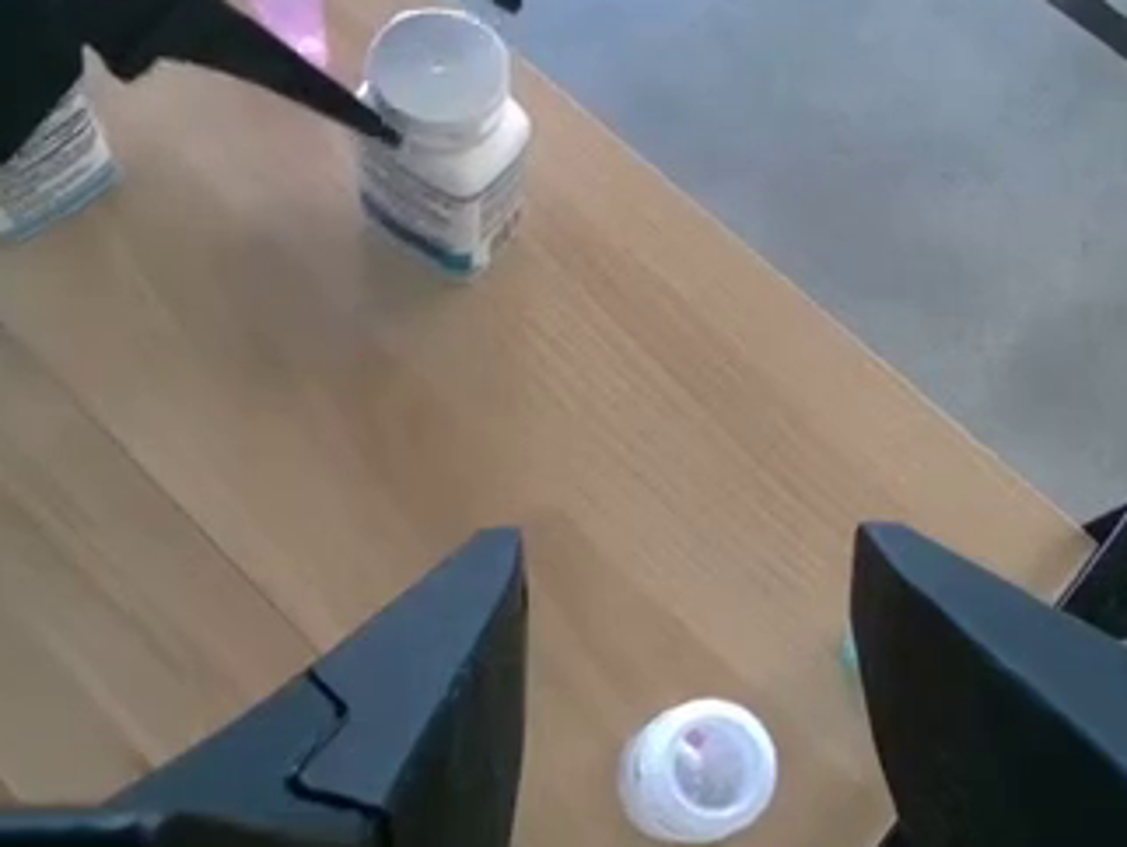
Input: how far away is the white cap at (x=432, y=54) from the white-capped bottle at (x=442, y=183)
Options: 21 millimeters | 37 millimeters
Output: 37 millimeters
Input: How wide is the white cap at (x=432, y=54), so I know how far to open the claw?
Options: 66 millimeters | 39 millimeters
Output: 39 millimeters
